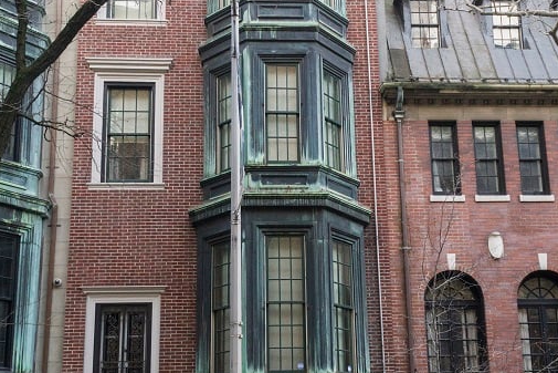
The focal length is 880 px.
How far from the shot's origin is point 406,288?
18.8m

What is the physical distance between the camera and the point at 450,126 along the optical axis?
20.5m

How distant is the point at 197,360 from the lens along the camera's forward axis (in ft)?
58.0

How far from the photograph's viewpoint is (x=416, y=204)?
64.1 ft

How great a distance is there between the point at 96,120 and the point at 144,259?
3345 mm

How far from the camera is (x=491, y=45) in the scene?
72.0ft

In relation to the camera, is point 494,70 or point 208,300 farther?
point 494,70

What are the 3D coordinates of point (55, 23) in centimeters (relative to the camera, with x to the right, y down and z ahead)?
(-494, -360, 1970)

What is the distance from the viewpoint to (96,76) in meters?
19.7

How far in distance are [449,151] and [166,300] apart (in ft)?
24.2

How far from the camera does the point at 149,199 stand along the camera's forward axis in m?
18.9

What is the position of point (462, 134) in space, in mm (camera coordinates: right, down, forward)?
(4263, -1204, 20252)

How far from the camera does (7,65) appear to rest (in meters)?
18.7

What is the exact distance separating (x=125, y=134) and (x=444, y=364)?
339 inches

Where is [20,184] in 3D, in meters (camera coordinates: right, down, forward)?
(-5.32, -0.04, 18.21)

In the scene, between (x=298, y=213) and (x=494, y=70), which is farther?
(x=494, y=70)

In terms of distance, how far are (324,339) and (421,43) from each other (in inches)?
335

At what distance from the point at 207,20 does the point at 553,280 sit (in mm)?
9828

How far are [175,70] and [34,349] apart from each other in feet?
22.1

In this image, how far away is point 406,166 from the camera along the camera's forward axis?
1972 cm
